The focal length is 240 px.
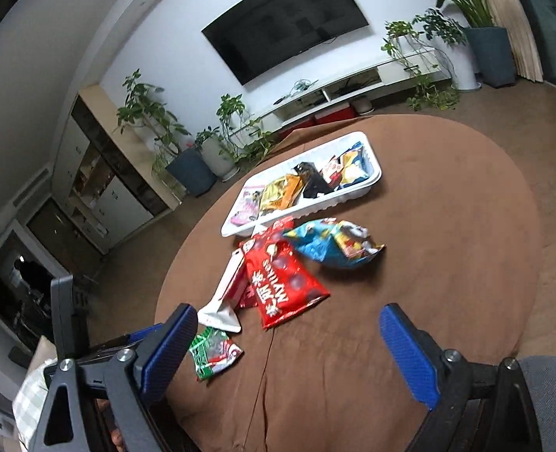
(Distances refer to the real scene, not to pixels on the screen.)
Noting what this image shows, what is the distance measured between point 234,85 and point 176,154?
105.2 cm

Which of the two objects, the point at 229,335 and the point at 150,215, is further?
the point at 150,215

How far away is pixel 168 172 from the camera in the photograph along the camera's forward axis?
2.61m

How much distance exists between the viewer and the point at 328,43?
164.2 centimetres

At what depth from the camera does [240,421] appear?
0.17m

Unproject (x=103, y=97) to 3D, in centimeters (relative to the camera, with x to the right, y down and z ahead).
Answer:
(-237.0, -177.3, 224.8)

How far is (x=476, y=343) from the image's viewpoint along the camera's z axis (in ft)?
0.37

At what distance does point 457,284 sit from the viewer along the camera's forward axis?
0.510 ft

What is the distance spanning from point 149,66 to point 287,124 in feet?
6.03

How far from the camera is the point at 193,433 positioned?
17.4 centimetres

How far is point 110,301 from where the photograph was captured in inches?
92.71

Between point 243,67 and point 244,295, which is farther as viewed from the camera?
point 243,67

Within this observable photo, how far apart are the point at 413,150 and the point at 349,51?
78.59 inches

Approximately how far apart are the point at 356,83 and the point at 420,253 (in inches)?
82.02

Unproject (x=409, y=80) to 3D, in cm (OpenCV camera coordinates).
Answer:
(106.6, -121.8, 149.0)

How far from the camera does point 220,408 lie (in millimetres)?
189

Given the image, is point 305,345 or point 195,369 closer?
point 305,345

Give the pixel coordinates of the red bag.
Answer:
[282, 284]
